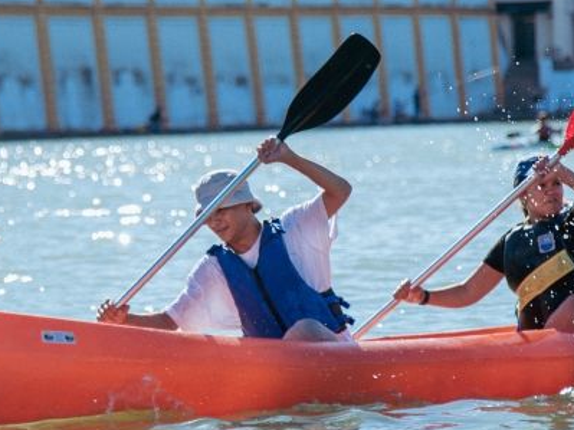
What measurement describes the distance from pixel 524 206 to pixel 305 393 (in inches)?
67.0

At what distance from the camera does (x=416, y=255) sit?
25654 millimetres

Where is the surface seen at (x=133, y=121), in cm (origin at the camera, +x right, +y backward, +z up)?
(-450, -7181, 274)

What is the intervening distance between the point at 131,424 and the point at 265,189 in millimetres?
29731

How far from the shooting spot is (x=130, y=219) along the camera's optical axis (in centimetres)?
3307

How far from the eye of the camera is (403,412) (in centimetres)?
1344

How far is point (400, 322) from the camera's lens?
62.9 ft

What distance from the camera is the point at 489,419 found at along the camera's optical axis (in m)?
13.3

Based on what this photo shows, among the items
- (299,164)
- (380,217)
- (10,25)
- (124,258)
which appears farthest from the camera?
(10,25)

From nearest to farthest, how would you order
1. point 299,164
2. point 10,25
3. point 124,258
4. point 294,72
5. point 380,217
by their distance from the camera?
point 299,164
point 124,258
point 380,217
point 10,25
point 294,72

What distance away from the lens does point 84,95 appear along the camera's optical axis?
69.7 meters

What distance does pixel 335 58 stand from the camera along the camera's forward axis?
14.3m

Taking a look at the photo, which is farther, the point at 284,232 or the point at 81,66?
the point at 81,66

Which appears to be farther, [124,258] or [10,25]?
[10,25]

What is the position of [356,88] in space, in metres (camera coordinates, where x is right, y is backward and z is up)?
(0.41, -14.48, 0.75)

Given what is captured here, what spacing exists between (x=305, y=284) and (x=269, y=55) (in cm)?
6476

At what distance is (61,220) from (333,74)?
1911cm

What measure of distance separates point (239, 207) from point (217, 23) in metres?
63.2

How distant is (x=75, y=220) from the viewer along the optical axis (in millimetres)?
33047

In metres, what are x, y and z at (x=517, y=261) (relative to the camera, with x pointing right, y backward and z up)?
(1.31, -13.88, -0.26)

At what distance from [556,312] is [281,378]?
73.2 inches

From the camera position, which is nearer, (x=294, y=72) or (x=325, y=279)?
(x=325, y=279)

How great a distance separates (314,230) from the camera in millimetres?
12708
